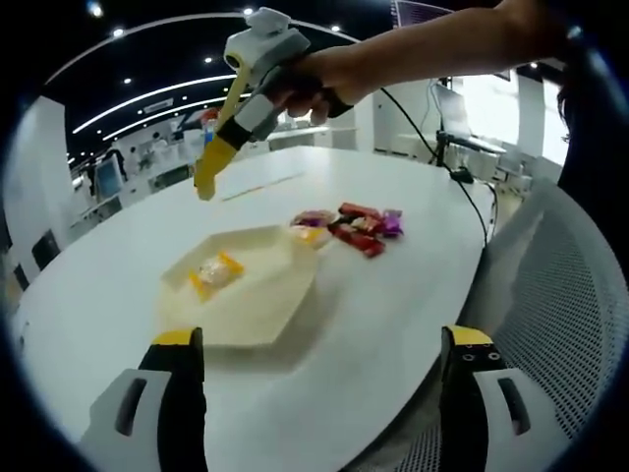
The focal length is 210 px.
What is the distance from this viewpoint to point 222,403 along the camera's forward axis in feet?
0.404

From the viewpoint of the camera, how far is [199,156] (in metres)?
2.042

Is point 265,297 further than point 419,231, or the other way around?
point 419,231

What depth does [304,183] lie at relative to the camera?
0.591 meters

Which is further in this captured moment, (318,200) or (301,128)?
(301,128)

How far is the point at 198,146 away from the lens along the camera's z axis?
197.5 centimetres

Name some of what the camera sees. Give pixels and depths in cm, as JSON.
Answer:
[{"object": "yellow-orange snack packet", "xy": [216, 272], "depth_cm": 24.1}, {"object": "cream hexagonal container", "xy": [257, 315], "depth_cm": 20.7}, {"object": "glossy white oval table", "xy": [393, 285], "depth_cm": 23.8}]

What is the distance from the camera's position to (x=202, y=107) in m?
4.683

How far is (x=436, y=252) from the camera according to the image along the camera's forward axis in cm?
28.4

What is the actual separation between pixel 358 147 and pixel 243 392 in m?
4.552

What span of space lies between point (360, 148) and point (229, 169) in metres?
3.847

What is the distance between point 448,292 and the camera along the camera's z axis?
8.50 inches

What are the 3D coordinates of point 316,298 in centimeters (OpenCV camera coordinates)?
(-0.5, 6.7, 23.1)

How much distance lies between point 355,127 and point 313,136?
4.498 ft

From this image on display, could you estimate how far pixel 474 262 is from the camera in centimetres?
25.4

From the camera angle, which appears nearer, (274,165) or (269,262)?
(269,262)

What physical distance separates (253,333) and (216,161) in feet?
0.547

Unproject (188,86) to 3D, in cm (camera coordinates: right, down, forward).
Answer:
(-359.6, -414.1, 353.0)
